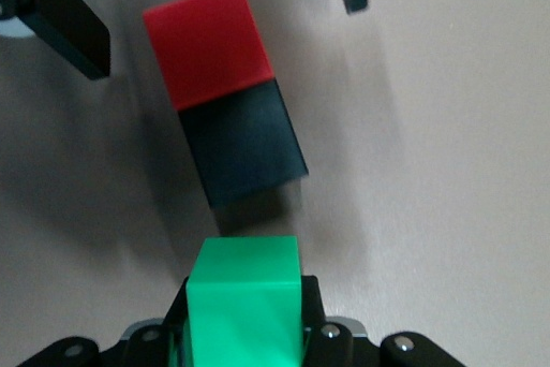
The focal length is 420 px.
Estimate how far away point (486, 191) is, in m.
0.172
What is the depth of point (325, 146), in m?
0.170
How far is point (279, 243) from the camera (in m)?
0.145
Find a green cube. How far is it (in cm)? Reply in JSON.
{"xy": [246, 279], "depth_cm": 11.9}
